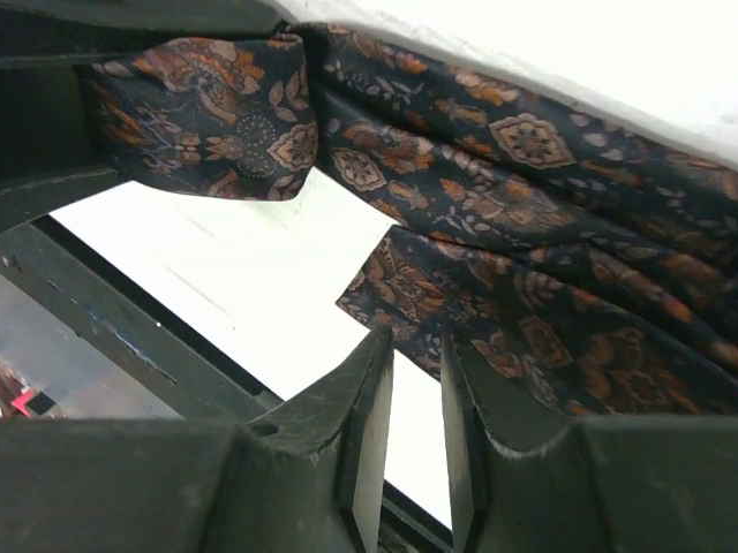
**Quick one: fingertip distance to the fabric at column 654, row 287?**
That's about 6.7 centimetres.

